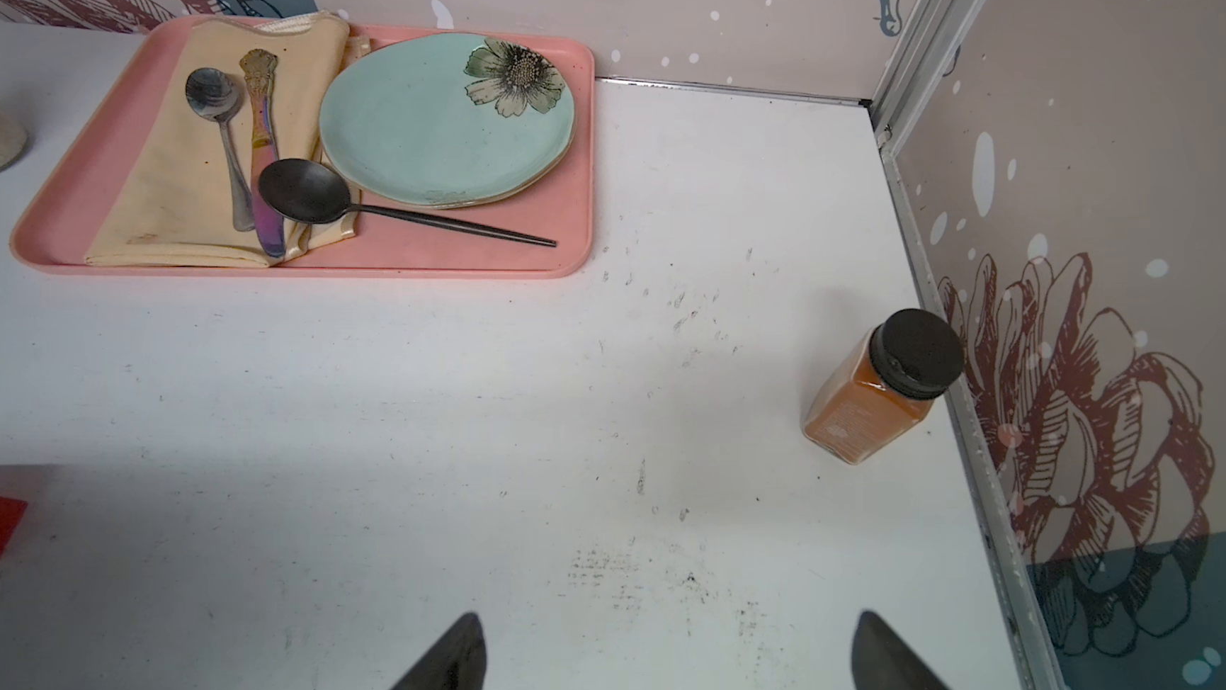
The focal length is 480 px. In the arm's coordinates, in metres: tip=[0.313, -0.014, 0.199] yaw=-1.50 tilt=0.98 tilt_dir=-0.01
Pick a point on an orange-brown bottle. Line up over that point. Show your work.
Orange-brown bottle: pixel (898, 371)
Going straight down, the gripper lands at: (633, 649)
Gap right in the image: about 0.119 m
Gap up in the image: about 0.111 m
Image right, in the arm's axes = (cos(yaw), sin(yaw)) = (cos(-1.50), sin(-1.50)) = (0.071, -0.997)
Image up, in the arm's axes = (-sin(yaw), cos(yaw)) = (0.997, 0.071)
Move = gap right * image right + gap up * image up = 0.119 * (0.071, -0.997) + 0.111 * (0.997, 0.071) = (0.119, -0.111) m
Target = tip + move = (0.313, -0.014) + (0.119, -0.111) = (0.432, -0.125) m
Distance to move = sqrt(0.119^2 + (-0.111)^2) = 0.163 m
Lined up before moving (within 0.02 m)? 0.163 >= 0.02, so no
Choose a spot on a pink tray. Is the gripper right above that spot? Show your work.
Pink tray: pixel (393, 247)
Going straight down, the gripper lands at: (633, 649)
Gap right in the image: about -0.189 m
Gap up in the image: about 0.242 m
Image right, in the arm's axes = (cos(yaw), sin(yaw)) = (cos(-1.50), sin(-1.50)) = (0.071, -0.997)
Image up, in the arm's axes = (-sin(yaw), cos(yaw)) = (0.997, 0.071)
Move = gap right * image right + gap up * image up = -0.189 * (0.071, -0.997) + 0.242 * (0.997, 0.071) = (0.228, 0.206) m
Target = tip + move = (0.313, -0.014) + (0.228, 0.206) = (0.541, 0.192) m
Distance to move = sqrt(0.228^2 + 0.206^2) = 0.307 m
Lined up (within 0.02 m)? 0.307 >= 0.02, so no
